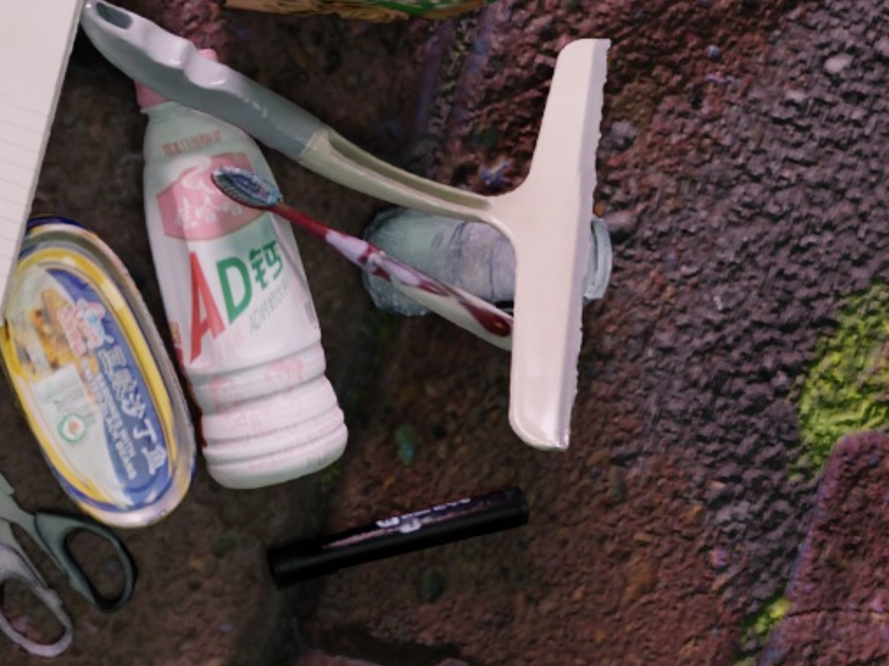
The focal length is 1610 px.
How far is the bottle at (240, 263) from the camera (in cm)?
74.0
